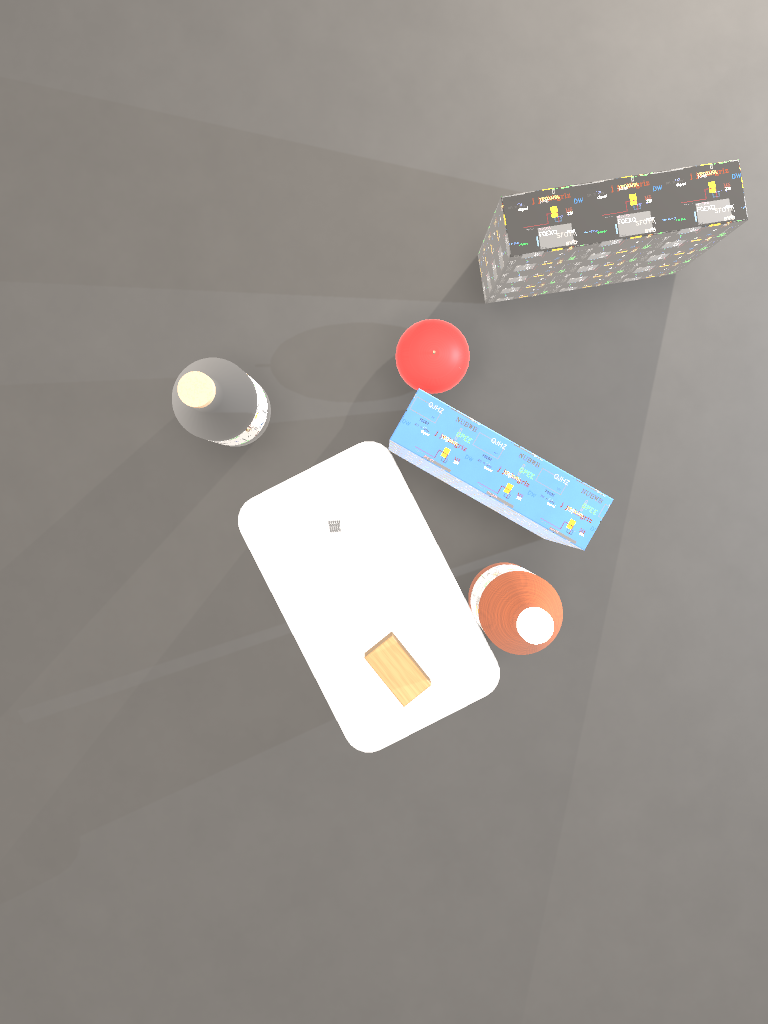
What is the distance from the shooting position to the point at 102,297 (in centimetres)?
141.6

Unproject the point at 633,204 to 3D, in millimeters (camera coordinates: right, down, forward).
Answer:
(212, -261, 1135)

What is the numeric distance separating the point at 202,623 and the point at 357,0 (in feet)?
2.23

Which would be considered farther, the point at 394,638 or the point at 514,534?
the point at 514,534

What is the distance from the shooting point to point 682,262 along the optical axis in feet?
4.38

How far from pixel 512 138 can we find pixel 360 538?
47.7cm

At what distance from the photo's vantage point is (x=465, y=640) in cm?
125.5

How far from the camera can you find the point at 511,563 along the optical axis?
141.5 centimetres

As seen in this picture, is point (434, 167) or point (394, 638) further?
point (434, 167)

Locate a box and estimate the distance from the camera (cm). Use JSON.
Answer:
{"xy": [498, 472], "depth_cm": 113.1}

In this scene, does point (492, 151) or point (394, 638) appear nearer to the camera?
point (394, 638)

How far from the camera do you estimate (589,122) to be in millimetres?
1414

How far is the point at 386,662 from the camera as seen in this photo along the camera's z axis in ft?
3.99

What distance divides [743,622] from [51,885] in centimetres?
79.0

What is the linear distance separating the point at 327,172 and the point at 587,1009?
0.93 meters

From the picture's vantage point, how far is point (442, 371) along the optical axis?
1351 millimetres

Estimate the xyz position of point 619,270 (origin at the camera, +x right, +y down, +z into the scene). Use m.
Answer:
(0.233, -0.239, 1.322)

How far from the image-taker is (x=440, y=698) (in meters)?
1.26
